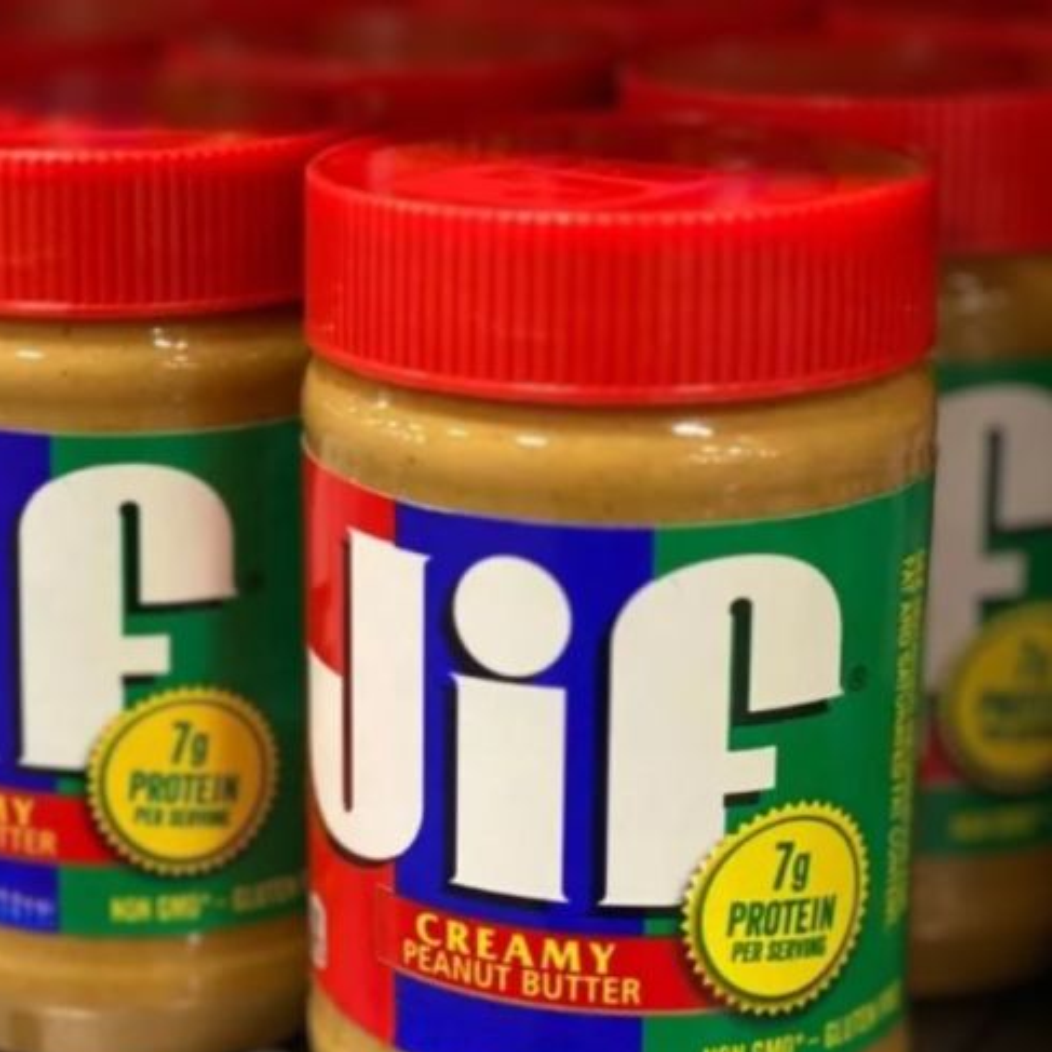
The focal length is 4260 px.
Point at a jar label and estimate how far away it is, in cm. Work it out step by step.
Pixel: (612, 789)
Edges: (309, 733), (906, 845)
Apparent size = √((906 − 309)² + (845 − 733)²) = 607 px
Real size ≈ 7.6 cm
Distance from the camera = focal length × real size ÷ apparent size = 4260 × 7.6 ÷ 607 = 53.3 cm
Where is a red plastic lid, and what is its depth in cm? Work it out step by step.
Pixel: (618, 264)
Edges: (307, 255), (934, 264)
Apparent size = √((934 − 307)² + (264 − 255)²) = 627 px
Real size ≈ 7.6 cm
Distance from the camera = focal length × real size ÷ apparent size = 4260 × 7.6 ÷ 627 = 51.6 cm
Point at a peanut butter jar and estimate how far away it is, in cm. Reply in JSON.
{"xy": [81, 575], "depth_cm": 58.0}
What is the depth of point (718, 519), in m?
0.52
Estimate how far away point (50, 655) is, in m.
0.58
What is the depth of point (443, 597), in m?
0.53
